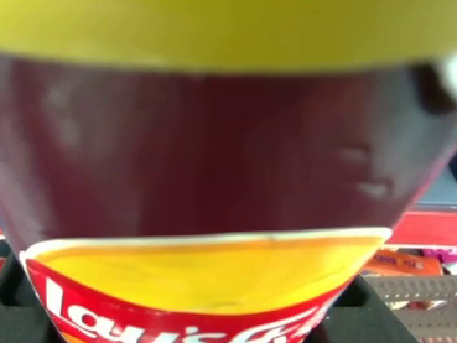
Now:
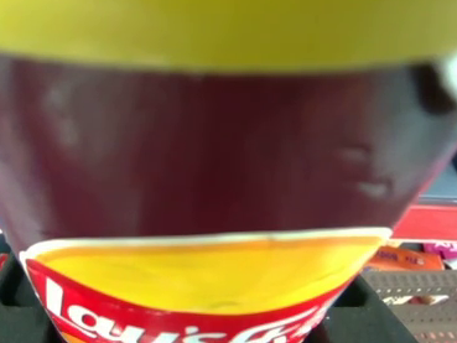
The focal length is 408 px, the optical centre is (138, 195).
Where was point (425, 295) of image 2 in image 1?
[423, 300]
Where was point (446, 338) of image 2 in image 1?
out of view
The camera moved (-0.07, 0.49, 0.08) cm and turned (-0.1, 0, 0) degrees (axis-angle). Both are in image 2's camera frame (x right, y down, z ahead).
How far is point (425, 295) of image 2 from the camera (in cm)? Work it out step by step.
In image 1: (423, 300)
Lens distortion: small
Corrected for the turn = (423, 300) rotated by (0.1, 0, 0) degrees = (423, 299)
Shift in y = 299 - 295 = 4 px, too small to triangulate
Estimated depth ≈ 40.1 cm
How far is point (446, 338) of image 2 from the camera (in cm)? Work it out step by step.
In image 1: out of view, so can't triangulate
Estimated depth ≈ 41.7 cm
